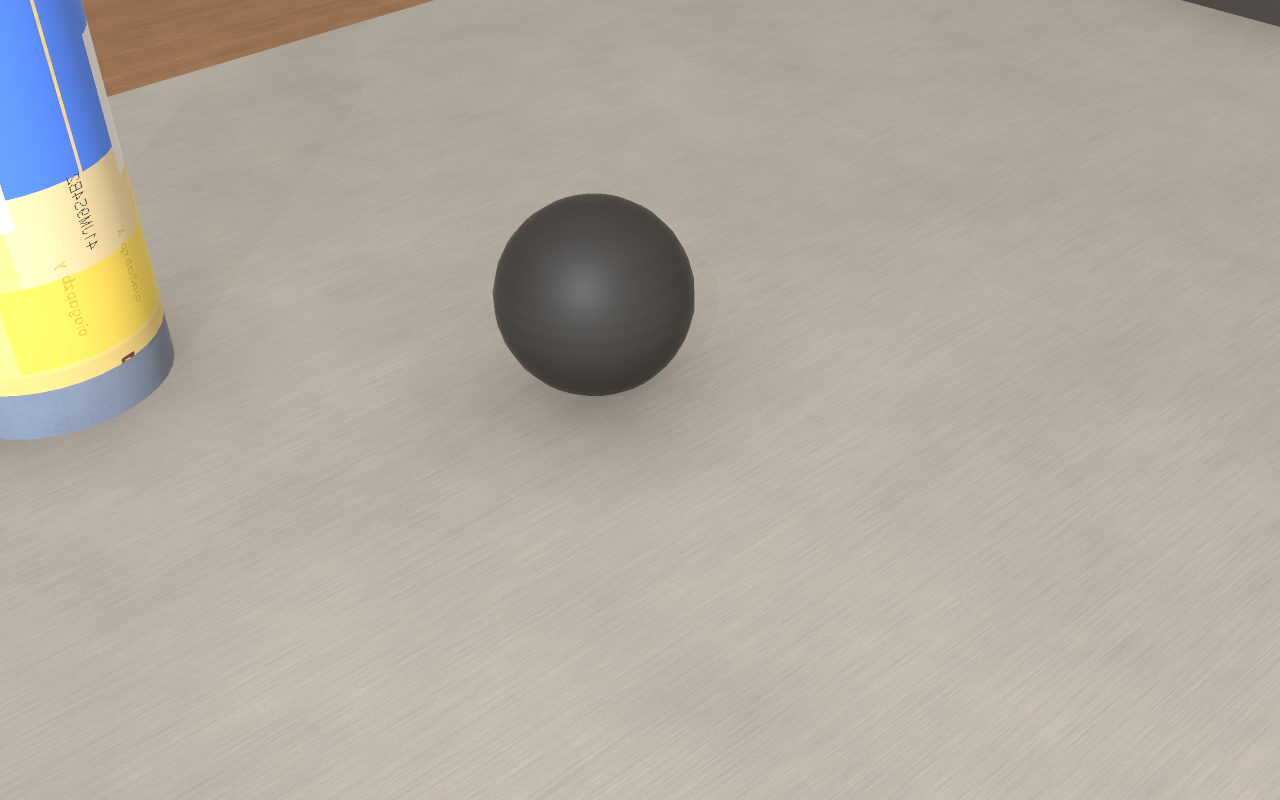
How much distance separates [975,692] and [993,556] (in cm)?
4.6

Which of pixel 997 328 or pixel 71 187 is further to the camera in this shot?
pixel 997 328

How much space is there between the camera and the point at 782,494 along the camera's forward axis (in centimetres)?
36.6

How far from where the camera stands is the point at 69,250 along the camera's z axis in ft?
1.227

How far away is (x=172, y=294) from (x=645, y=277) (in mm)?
178

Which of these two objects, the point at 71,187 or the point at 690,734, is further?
the point at 71,187

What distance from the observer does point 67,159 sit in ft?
1.197

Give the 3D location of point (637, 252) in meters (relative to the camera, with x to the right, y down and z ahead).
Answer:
(-0.001, -0.039, 0.372)

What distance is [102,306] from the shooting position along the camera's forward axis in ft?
1.273

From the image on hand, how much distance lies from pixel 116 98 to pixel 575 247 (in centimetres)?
31.8

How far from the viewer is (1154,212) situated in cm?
48.4

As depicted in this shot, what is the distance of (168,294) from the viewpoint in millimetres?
461

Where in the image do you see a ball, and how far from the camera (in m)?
(594, 294), 0.368 m

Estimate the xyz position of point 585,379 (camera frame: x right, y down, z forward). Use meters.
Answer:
(-0.015, -0.006, 0.381)

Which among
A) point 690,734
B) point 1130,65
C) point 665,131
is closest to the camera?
point 690,734

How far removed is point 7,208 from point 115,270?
37 mm

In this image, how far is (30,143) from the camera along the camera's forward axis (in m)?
0.355

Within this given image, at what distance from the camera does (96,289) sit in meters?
0.385
